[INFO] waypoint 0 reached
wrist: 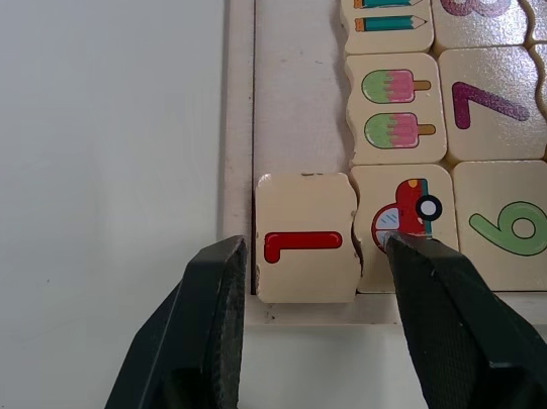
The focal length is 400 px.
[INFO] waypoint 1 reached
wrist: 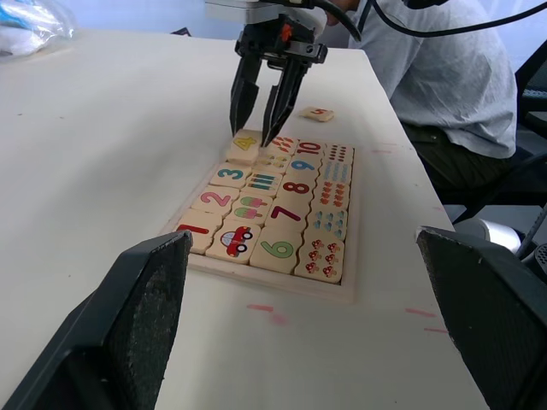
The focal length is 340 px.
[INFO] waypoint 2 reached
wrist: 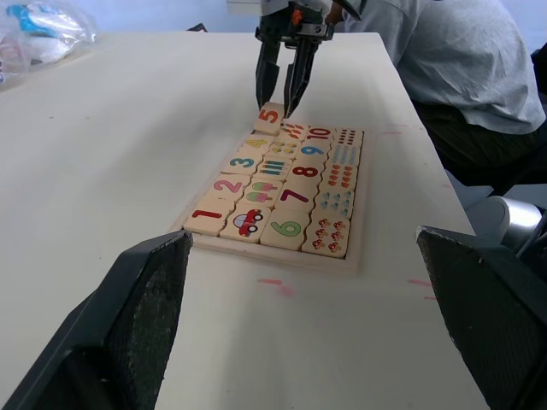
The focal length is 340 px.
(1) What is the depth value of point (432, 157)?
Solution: 31.0 centimetres
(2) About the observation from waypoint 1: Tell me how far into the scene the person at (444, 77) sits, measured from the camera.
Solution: 84.5 centimetres
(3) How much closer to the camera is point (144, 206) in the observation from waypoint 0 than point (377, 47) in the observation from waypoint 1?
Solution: 73.2 centimetres
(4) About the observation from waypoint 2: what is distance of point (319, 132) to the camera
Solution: 34.4 centimetres
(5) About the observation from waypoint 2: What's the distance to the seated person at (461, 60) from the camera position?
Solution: 82.9 centimetres
